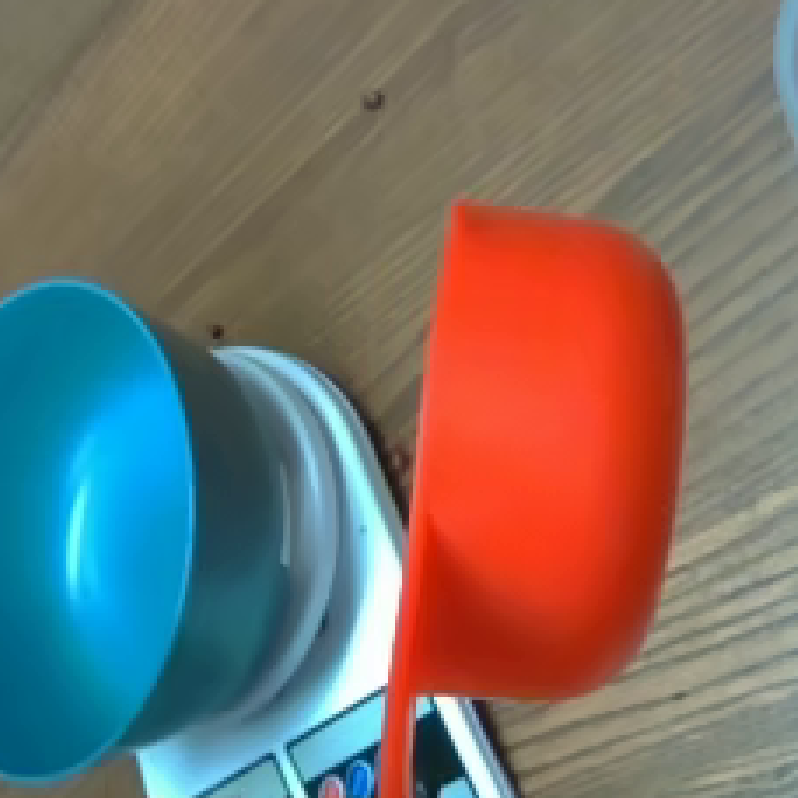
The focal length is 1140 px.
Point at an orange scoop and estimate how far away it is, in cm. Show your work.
Pixel: (551, 449)
Endpoints: (411, 521), (665, 550)
Span in the image = sqrt((665 - 411)^2 + (550 - 521)^2) = 256 px
True span: about 2.7 cm
Distance = focal length * true span / span in the image = 1140 * 2.7 / 256 = 12.0 cm
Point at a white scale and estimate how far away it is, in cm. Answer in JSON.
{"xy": [264, 778], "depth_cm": 41.6}
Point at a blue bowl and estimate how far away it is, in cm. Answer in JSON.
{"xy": [92, 502], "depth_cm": 45.3}
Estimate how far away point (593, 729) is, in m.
0.361
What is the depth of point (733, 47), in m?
0.350
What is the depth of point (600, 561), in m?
0.116
